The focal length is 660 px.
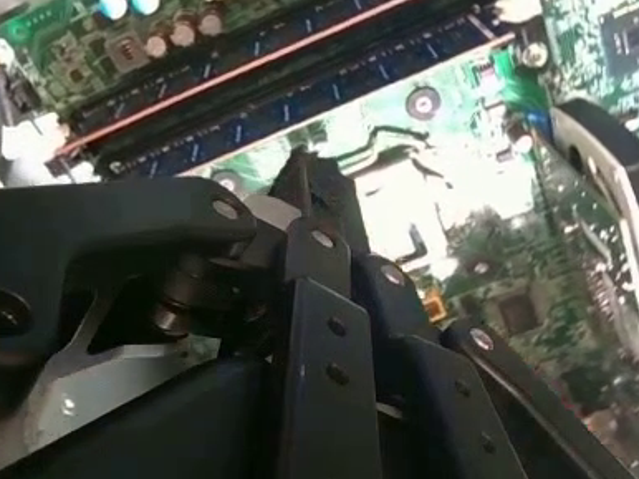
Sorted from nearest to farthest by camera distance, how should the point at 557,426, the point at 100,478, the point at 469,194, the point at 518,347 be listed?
the point at 100,478 → the point at 557,426 → the point at 469,194 → the point at 518,347

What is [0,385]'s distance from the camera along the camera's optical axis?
0.065m

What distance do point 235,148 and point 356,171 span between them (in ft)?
0.183

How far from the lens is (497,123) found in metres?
0.227

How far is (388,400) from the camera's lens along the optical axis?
0.097 metres

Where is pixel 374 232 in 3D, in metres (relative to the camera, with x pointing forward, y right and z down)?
(0.244, 0.020, -0.003)

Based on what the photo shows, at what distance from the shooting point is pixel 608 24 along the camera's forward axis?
21.1 centimetres

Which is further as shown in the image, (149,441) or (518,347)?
(518,347)

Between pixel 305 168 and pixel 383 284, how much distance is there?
39mm

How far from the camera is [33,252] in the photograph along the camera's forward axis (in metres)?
0.077

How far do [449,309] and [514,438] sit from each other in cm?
17.0

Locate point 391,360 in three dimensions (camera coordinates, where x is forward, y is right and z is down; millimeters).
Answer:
(101, 11, 18)

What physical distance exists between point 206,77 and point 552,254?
0.155 meters

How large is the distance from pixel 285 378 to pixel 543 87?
0.584 ft

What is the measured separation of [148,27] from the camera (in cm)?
19.7

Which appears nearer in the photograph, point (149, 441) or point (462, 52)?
point (149, 441)

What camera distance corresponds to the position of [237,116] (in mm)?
204

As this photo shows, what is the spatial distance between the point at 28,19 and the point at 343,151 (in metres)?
0.111

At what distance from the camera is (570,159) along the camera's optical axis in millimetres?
206

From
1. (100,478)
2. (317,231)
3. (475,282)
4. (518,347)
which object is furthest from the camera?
(518,347)

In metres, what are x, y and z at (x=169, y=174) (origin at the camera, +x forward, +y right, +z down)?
(0.197, -0.046, -0.020)

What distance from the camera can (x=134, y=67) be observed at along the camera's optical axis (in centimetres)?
20.0
